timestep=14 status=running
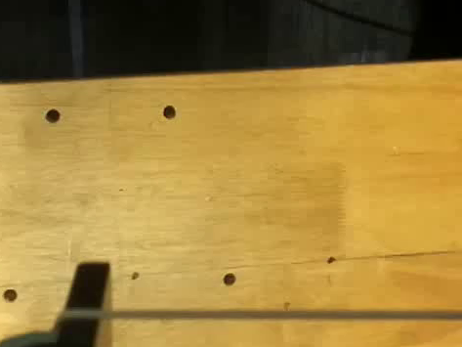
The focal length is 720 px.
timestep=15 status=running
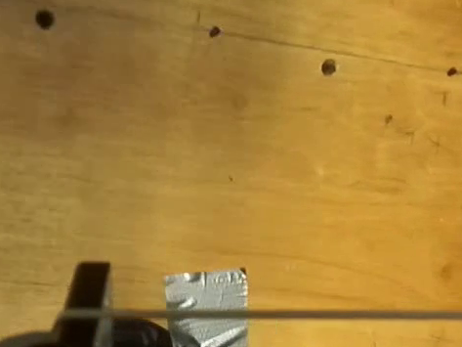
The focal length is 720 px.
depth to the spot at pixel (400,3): 42 cm
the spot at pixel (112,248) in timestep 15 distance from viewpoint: 39 cm
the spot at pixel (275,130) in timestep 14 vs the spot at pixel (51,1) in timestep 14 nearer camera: The spot at pixel (275,130) in timestep 14
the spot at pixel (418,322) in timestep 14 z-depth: 56 cm
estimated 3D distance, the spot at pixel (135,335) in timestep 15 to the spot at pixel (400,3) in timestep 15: 24 cm
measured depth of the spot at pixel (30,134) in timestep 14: 48 cm
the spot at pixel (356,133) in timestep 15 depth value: 42 cm
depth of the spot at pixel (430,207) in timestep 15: 44 cm
